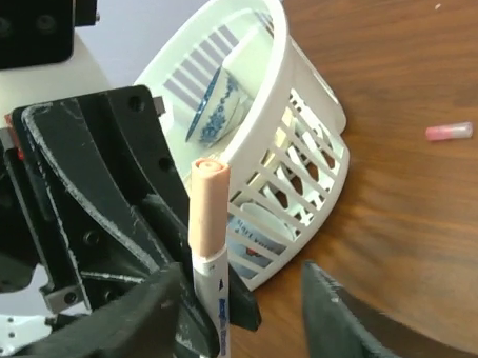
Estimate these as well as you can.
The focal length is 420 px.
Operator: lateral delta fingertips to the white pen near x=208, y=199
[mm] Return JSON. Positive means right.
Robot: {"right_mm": -8}
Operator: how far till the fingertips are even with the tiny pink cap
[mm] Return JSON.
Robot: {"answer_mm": 219}
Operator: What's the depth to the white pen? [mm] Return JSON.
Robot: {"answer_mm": 124}
